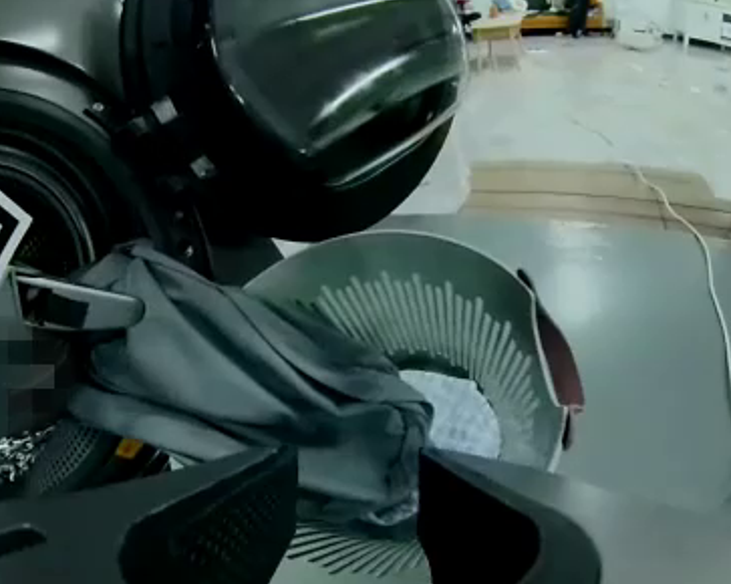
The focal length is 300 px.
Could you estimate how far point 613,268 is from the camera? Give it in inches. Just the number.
20.2
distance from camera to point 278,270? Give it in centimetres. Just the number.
34.9
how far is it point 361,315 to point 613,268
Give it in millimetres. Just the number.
515
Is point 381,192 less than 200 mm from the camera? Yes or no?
No
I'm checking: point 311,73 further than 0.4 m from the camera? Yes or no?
No
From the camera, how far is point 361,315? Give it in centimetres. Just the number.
43.1
